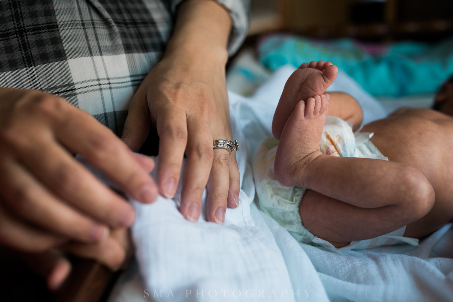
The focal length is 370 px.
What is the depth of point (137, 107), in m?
0.264
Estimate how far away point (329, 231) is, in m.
0.272
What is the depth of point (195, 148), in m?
0.234
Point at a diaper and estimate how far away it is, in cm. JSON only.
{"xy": [292, 196], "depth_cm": 28.5}
